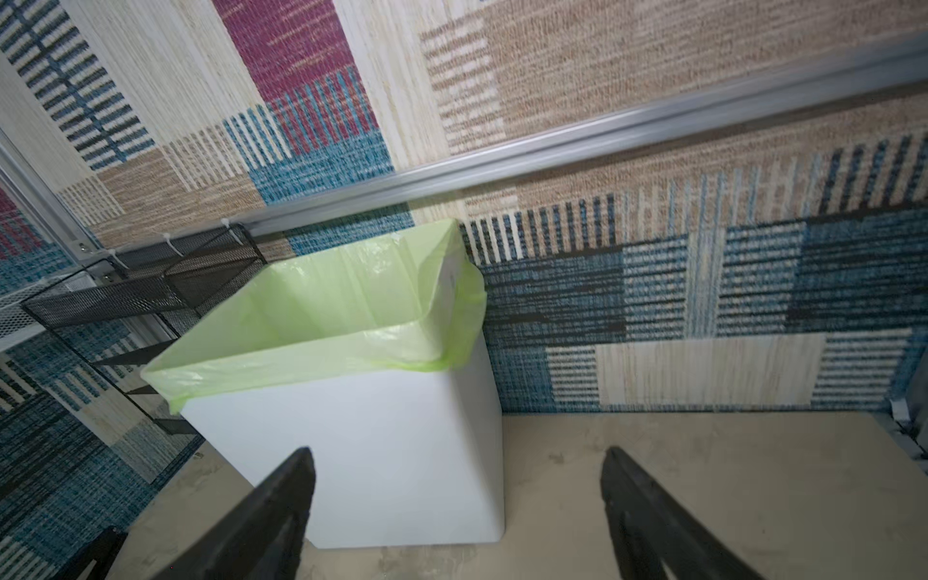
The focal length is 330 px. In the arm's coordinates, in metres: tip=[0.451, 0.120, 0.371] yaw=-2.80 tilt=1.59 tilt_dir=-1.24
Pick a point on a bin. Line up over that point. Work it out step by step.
Bin: at (352, 441)
Where the gripper would land: below the picture
Error right in the picture ≈ -0.138 m
Error up in the picture ≈ 0.154 m
Picture right, in the arm's axes = (cos(yaw), sin(yaw)) = (cos(-2.80), sin(-2.80)) = (-0.942, -0.335)
Picture up, in the arm's axes = (-sin(yaw), cos(yaw)) = (0.335, -0.942)
Move = error right * picture right + error up * picture up = -0.138 * (-0.942, -0.335) + 0.154 * (0.335, -0.942) = (0.182, -0.099) m
Target = tip + move = (0.451, 0.120) + (0.182, -0.099) = (0.633, 0.021) m
Distance to move = sqrt(0.182^2 + (-0.099)^2) = 0.207 m
Lined up before moving (within 0.02 m)? 0.207 >= 0.02, so no
